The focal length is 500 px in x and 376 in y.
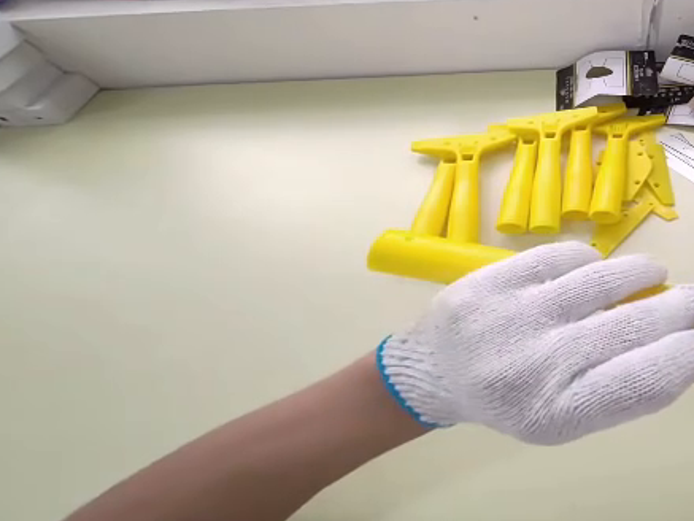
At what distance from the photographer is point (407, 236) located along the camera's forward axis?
0.260 m

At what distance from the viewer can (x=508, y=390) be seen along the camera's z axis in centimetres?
19.1

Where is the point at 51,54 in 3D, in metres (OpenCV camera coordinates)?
(-0.342, -0.337, 0.756)

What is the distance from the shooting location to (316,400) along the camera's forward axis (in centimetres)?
30.9

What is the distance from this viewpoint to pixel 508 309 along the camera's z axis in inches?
8.00

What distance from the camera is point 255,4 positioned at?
1.895 ft

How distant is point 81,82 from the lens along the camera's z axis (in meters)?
0.811

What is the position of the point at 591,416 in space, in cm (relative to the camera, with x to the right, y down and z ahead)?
(7.8, 7.1, 17.4)

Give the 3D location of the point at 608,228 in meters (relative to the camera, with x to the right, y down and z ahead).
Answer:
(0.216, -0.025, 0.416)

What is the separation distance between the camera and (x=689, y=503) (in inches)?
12.31

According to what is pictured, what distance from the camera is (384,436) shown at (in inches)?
12.04

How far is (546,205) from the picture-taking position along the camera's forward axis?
432 mm
